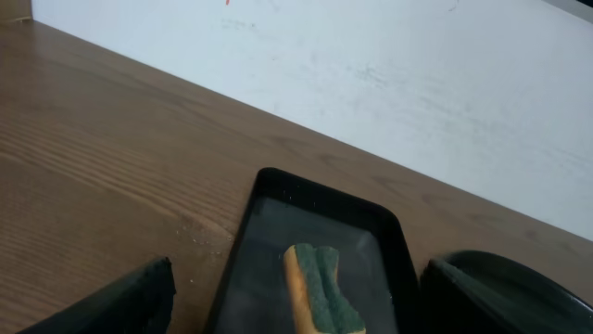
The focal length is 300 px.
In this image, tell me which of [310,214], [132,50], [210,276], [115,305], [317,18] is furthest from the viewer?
[132,50]

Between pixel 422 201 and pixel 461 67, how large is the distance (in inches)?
9.32

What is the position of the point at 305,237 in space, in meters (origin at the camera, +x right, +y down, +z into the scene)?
(0.007, 0.082, 0.351)

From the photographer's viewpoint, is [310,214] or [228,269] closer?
[228,269]

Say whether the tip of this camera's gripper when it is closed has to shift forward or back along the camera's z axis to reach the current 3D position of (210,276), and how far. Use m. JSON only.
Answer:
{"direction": "forward", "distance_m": 0.175}

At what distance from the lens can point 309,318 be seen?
0.24 metres

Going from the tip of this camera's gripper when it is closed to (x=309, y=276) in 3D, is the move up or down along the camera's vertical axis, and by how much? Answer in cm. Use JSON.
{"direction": "down", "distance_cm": 6.4}

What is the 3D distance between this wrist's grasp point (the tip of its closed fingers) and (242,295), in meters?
0.19

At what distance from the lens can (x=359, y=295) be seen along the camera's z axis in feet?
1.02

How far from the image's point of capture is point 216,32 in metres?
0.51

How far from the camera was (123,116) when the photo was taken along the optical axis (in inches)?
16.39

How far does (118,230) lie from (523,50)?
0.61 m

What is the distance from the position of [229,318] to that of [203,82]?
0.44m

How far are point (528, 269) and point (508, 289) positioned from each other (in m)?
0.06

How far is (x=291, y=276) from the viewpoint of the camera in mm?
284

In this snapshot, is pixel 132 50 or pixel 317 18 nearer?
pixel 317 18

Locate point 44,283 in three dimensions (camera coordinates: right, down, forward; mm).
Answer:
(-185, 84, 217)

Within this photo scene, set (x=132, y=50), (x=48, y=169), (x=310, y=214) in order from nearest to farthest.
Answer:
(x=48, y=169), (x=310, y=214), (x=132, y=50)

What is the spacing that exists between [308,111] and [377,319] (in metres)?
0.38

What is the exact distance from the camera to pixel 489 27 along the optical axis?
1.519 feet

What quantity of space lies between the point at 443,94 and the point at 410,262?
1.089ft

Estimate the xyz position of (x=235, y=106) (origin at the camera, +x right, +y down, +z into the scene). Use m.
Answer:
(-0.119, -0.115, 0.567)

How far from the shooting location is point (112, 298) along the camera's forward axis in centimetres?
6.7

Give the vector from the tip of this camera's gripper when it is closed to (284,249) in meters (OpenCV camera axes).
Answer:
(-0.015, 0.054, 0.231)

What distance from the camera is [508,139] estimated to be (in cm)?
55.9

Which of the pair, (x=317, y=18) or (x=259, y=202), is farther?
(x=317, y=18)

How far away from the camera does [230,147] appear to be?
45.0 centimetres
